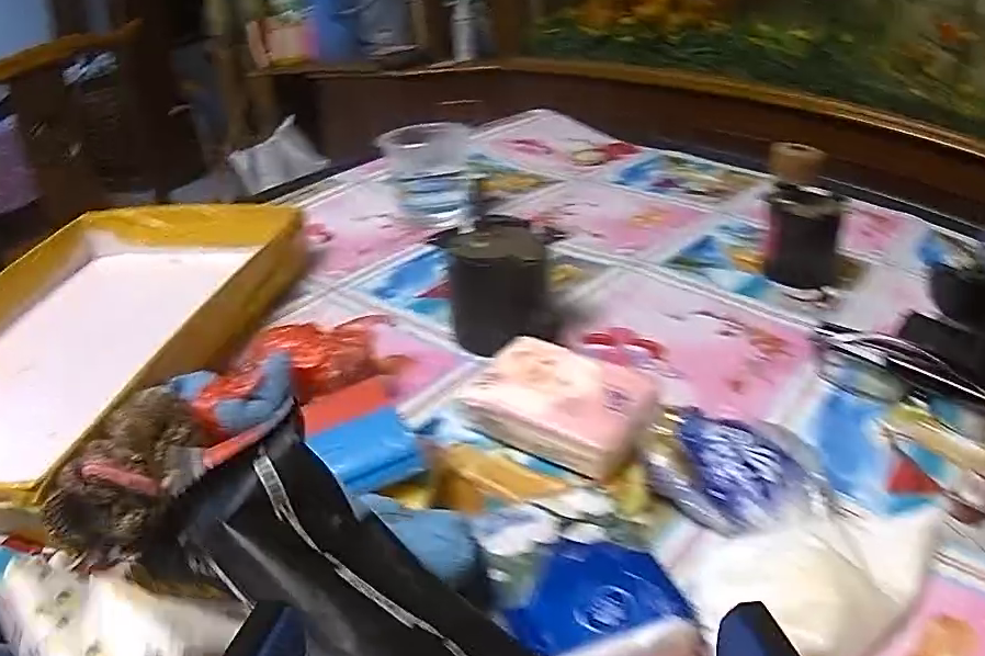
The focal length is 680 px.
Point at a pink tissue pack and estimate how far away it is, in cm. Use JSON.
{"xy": [558, 405], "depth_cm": 29.0}
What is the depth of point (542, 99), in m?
1.52
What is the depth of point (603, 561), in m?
0.22
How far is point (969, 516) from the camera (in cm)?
25.2
